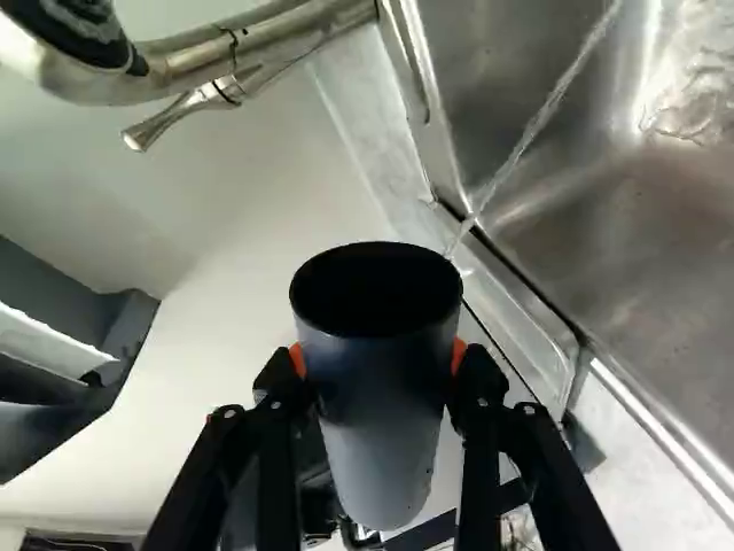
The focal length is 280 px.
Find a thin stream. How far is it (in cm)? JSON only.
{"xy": [544, 115], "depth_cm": 29.7}
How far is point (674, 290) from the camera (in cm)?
22.7
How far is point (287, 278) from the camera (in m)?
0.546
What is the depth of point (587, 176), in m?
0.316
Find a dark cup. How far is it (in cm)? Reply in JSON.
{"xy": [375, 304], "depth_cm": 17.6}
